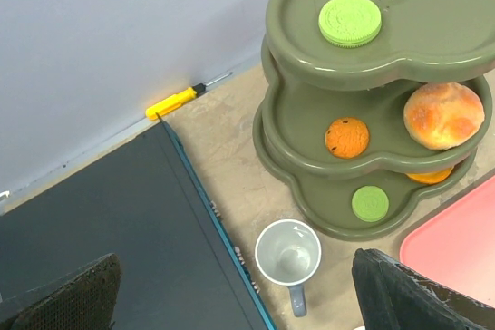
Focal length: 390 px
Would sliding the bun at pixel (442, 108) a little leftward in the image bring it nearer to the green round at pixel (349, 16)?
yes

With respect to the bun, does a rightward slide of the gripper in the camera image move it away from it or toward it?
toward it

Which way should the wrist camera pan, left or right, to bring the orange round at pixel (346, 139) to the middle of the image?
right

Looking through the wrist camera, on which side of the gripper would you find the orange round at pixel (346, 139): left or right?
right

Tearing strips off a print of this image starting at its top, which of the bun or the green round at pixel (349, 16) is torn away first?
the green round

